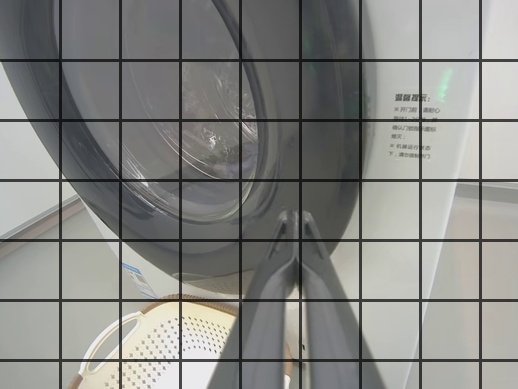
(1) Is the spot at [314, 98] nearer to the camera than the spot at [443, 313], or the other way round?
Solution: the spot at [314, 98]
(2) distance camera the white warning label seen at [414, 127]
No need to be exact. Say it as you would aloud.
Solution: nineteen centimetres
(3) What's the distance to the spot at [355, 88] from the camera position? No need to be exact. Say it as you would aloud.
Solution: eighteen centimetres
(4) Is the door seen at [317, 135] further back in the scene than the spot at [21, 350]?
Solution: nope
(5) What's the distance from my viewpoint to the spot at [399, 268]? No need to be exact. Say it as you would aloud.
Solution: twenty-five centimetres
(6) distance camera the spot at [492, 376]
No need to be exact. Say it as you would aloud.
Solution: thirty-seven centimetres
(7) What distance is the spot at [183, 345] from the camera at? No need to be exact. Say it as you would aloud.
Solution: fifty-one centimetres
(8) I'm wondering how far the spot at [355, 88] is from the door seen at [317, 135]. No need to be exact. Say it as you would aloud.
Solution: four centimetres
